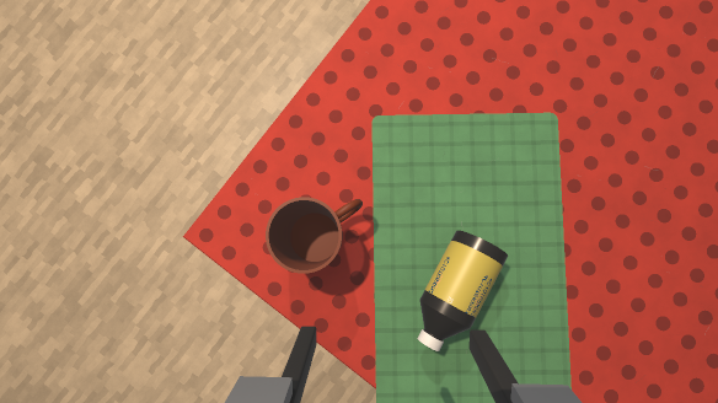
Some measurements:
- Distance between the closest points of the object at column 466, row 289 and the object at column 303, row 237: 0.12 m
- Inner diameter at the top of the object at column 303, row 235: 0.08 m
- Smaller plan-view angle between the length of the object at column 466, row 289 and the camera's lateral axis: 61°
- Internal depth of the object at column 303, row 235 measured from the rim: 0.10 m
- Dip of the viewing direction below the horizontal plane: 83°
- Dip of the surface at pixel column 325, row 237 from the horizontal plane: 0°
